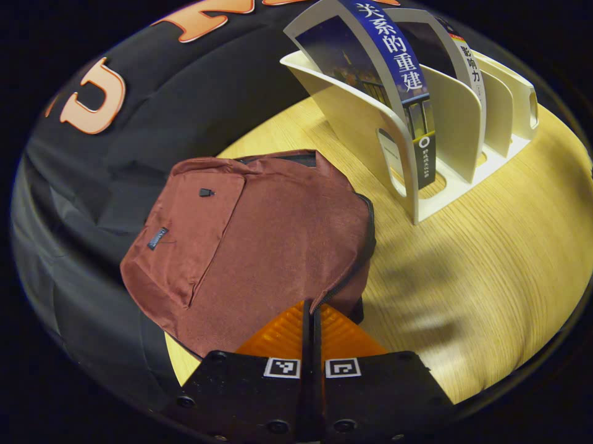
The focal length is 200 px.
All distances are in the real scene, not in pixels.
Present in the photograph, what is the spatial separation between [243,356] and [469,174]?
27.8cm

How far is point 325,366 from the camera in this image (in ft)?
0.194

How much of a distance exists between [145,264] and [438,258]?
1.413 feet

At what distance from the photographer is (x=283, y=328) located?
0.330 feet

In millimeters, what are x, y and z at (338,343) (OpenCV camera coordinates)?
(21, 72, 83)

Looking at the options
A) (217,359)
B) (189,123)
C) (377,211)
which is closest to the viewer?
(217,359)

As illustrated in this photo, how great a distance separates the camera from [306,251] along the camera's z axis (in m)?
0.193

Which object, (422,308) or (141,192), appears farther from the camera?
(141,192)

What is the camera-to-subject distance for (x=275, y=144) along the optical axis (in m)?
0.422

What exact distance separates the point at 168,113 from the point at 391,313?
2.133 feet

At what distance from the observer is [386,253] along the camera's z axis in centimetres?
19.9

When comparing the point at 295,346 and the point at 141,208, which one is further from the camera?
the point at 141,208

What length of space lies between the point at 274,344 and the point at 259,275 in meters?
0.122

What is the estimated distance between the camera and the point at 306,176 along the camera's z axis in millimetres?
237

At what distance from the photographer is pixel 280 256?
8.00 inches

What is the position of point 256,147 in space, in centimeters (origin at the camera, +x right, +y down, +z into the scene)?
(-10.3, -21.3, 46.1)

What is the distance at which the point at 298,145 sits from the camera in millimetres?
379
